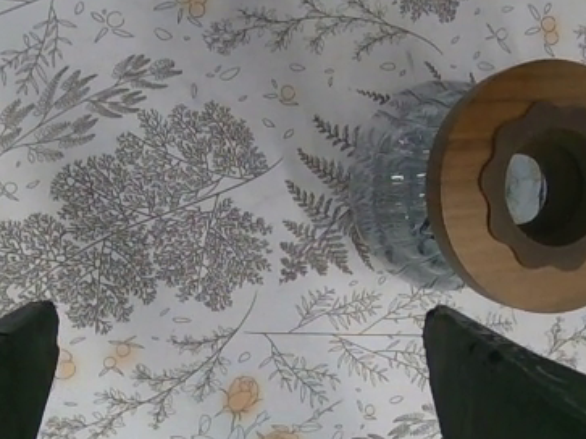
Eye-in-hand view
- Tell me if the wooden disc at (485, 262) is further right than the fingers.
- Yes.
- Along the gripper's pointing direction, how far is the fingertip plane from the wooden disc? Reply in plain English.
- 0.066 m.
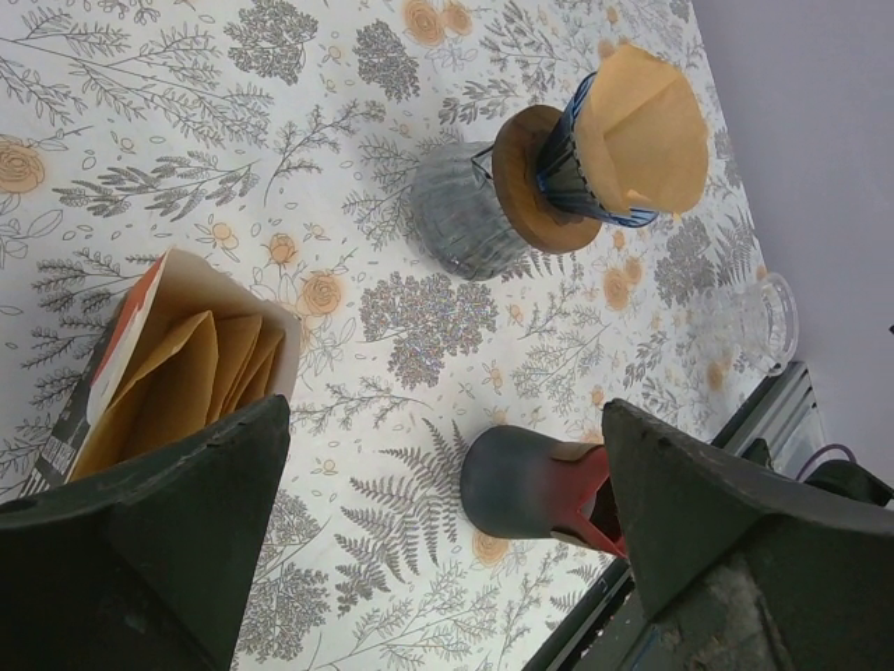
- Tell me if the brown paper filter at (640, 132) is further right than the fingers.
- Yes.
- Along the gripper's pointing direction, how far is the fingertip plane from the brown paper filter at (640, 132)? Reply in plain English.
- 0.245 m.
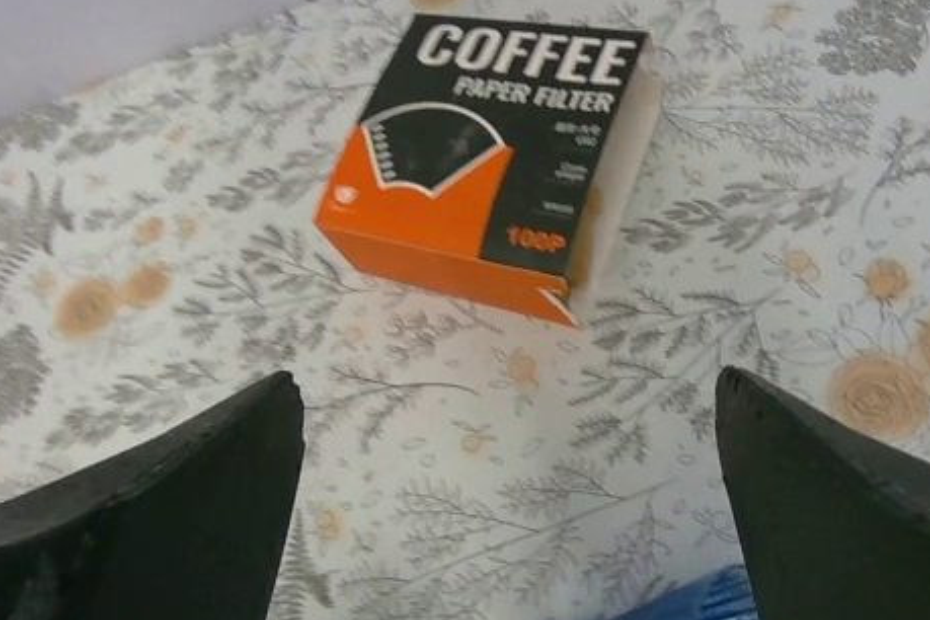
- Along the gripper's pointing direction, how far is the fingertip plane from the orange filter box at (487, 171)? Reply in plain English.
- 0.191 m.
